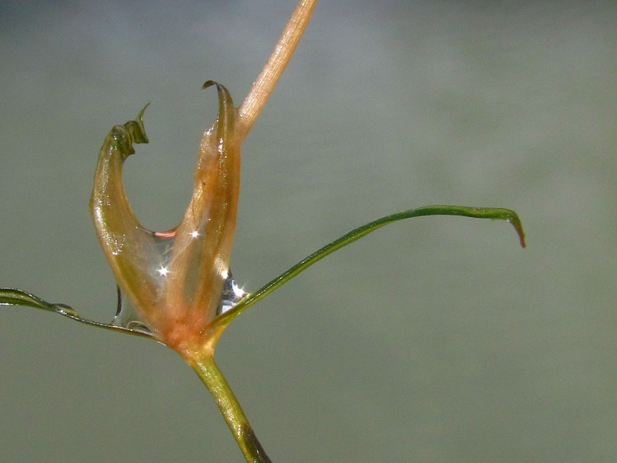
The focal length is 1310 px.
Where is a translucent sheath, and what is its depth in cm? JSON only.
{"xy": [181, 253], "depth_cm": 6.3}
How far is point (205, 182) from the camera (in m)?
0.063
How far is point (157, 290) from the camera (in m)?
0.063
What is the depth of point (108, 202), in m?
0.063
